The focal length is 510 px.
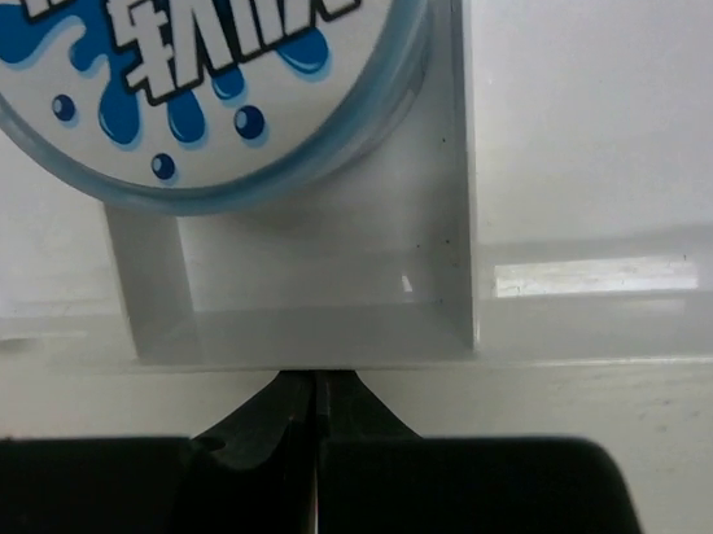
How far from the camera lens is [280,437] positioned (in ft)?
0.248

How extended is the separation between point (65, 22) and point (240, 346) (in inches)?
3.37

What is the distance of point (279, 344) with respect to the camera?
13.7cm

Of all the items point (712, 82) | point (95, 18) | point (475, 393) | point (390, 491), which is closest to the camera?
point (390, 491)

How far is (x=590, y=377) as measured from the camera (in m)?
0.146

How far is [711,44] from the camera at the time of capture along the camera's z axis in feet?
0.396

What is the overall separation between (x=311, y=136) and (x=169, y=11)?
28 millimetres

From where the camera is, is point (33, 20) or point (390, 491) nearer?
point (390, 491)

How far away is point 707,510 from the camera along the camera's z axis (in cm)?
15.2

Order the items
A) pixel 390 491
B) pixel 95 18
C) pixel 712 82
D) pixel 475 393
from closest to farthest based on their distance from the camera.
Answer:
pixel 390 491 < pixel 95 18 < pixel 712 82 < pixel 475 393

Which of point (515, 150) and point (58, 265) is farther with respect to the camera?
point (58, 265)

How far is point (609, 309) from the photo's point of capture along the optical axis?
138mm

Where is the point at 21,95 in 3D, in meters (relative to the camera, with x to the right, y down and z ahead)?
(-0.054, -0.028, 0.081)

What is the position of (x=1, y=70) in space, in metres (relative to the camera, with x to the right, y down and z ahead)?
(-0.057, -0.031, 0.080)

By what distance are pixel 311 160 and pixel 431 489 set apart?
2.25 inches

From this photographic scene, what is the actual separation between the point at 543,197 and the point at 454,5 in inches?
2.03

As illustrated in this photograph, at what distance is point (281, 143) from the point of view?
78 mm

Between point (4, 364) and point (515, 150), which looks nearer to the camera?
point (515, 150)

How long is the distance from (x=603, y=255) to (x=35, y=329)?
0.173 metres

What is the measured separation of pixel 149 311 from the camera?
14.2cm

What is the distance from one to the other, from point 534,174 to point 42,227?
143 mm

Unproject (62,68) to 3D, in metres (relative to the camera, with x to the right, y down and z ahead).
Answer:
(-0.046, -0.031, 0.079)

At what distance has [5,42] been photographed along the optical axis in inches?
3.11
